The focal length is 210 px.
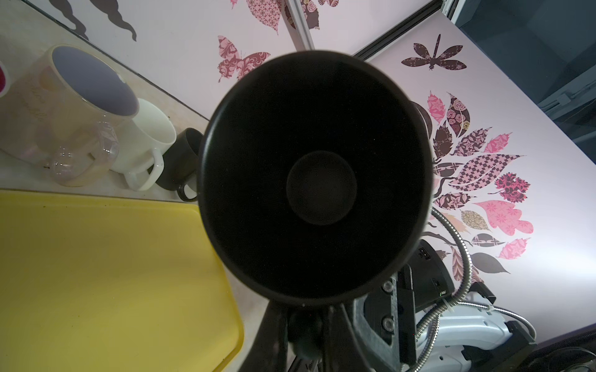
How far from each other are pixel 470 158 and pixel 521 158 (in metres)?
0.134

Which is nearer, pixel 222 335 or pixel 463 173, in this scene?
pixel 222 335

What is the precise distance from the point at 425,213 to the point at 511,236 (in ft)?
2.726

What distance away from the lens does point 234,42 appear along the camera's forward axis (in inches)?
24.14

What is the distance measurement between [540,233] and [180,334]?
923mm

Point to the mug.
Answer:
(316, 180)

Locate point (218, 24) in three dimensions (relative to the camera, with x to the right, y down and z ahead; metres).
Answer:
(-0.222, -0.380, 0.554)

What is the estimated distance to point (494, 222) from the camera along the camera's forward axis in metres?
0.644

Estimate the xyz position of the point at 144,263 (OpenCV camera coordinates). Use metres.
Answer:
(-0.227, 0.115, 0.300)

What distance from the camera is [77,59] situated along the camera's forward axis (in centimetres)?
23.8

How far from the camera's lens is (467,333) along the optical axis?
29.2 centimetres

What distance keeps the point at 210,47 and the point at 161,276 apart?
557 mm

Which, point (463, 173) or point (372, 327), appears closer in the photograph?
point (372, 327)

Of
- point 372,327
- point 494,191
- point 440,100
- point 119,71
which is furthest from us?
point 440,100

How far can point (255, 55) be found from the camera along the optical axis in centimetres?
67.8

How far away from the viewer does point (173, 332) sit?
0.289 metres

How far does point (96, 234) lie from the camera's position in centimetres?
26.4

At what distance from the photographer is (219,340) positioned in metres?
0.344
